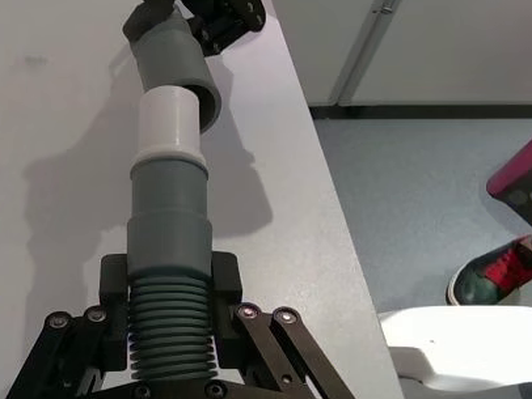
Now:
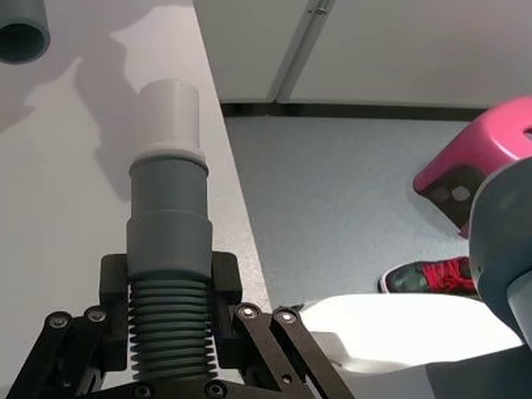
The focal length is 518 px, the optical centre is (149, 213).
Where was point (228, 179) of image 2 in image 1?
[330, 204]
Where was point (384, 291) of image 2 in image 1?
[453, 301]
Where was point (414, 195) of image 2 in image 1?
[488, 198]
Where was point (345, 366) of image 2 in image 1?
[427, 384]
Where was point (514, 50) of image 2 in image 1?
out of view
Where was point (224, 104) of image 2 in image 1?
hidden
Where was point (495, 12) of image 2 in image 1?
out of view
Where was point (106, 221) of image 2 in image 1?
hidden
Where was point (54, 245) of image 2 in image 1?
hidden
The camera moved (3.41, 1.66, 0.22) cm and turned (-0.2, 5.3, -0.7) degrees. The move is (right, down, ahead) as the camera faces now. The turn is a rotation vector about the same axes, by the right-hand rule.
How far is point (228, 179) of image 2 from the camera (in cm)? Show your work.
In image 1: (330, 204)
Lens distortion: small
Corrected for the turn = (330, 204) rotated by (0.2, -5.3, 0.7) degrees = (278, 204)
Parallax in x = 278 - 228 = 50 px
Pixels from centre = 278 - 149 = 129 px
Depth = (focal length * move right - pixels from centre * move ahead) / parallax = (518 * 3.41 - 129 * 0.22) / 50 = (1766.38 - 28.38) / 50 = 1738 / 50 = 34.8 cm
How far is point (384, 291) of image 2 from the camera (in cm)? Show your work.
In image 1: (453, 301)
Lens distortion: small
Corrected for the turn = (453, 301) rotated by (0.2, -5.3, 0.7) degrees = (391, 298)
Parallax in x = 391 - 384 = 7 px, too small to triangulate
Depth ~ 131.6 cm
